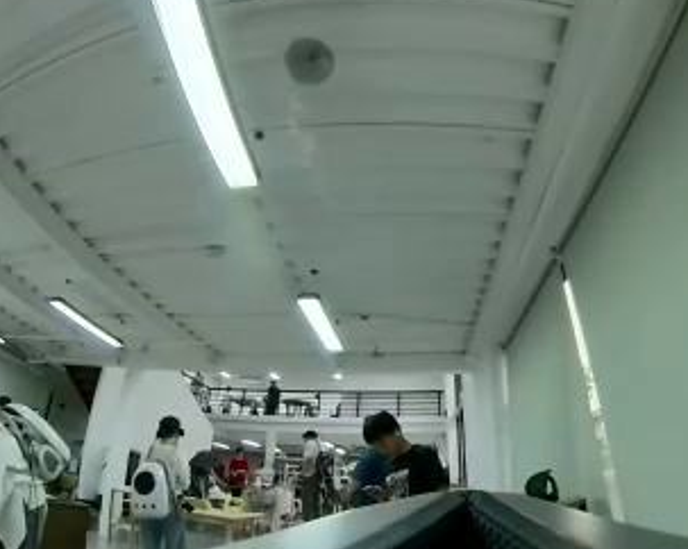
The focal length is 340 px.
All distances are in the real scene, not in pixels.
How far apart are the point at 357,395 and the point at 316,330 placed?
1.364 meters

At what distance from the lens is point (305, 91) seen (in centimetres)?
212.7

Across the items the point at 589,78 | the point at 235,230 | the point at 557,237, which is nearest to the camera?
the point at 589,78

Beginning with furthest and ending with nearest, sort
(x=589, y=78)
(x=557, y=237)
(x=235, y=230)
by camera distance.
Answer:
(x=235, y=230)
(x=557, y=237)
(x=589, y=78)

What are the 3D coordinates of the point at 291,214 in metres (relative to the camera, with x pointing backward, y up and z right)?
(-3.066, 0.513, -0.451)

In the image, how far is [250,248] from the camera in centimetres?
341.9

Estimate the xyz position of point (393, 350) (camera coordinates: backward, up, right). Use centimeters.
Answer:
(-478.1, -107.9, 68.0)

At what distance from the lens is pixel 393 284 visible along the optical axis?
3776 mm

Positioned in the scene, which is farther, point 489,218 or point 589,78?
point 489,218

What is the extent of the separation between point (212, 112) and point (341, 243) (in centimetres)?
177.2

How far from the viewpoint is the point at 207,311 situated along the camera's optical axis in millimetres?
4699

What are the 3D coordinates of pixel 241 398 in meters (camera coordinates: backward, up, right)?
(-5.156, -1.811, -1.610)

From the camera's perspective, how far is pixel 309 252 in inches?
137.57

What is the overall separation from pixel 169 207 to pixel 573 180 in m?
3.254

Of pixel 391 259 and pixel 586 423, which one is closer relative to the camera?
pixel 586 423

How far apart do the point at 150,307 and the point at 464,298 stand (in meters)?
4.115

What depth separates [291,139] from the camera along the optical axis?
2435mm

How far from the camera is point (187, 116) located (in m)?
2.353

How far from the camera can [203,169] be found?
2.742 meters

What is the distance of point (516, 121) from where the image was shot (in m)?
1.999

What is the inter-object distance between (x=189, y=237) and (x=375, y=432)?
2.564m

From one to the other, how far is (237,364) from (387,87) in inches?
175.09

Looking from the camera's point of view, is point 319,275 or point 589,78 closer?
point 589,78
